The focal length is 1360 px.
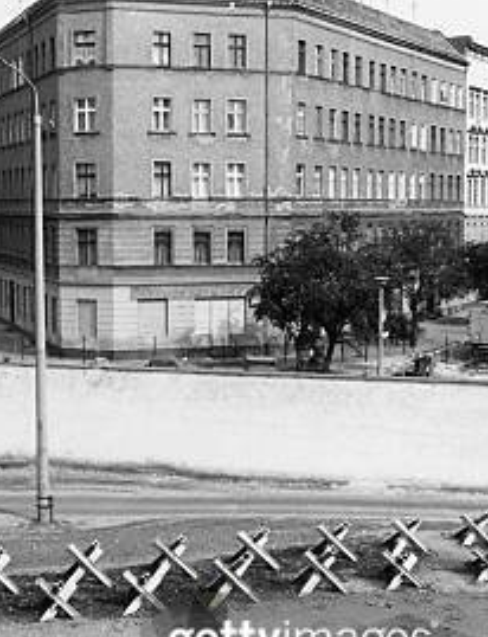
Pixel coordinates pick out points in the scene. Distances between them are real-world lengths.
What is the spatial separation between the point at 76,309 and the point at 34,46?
438 inches

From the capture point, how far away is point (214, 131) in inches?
2053

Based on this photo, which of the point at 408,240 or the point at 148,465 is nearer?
the point at 148,465

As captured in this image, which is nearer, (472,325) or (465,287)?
(472,325)

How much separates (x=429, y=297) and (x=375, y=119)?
8638 mm

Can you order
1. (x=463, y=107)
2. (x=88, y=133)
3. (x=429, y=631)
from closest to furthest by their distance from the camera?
(x=429, y=631)
(x=88, y=133)
(x=463, y=107)

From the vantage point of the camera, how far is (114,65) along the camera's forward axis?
49.8 m

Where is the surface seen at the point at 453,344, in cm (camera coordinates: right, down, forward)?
(890, 113, 5856)

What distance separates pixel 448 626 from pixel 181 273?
36991mm

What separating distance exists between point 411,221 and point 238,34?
19.4 meters

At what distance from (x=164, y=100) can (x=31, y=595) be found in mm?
37728

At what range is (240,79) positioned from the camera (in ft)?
173

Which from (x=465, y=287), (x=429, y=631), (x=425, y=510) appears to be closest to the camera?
(x=429, y=631)

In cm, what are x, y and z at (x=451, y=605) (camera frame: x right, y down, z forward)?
(237, 328, 1555)

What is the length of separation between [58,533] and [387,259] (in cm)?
3263

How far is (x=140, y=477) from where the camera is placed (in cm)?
2907

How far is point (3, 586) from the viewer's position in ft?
49.7

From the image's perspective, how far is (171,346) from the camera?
2004 inches

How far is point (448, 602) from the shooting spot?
1563 cm

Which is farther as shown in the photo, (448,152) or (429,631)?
(448,152)

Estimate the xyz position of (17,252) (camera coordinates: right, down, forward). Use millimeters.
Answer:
(-10136, -2971, 61115)

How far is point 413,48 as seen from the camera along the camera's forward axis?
70.3 metres

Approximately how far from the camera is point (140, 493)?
27647 mm
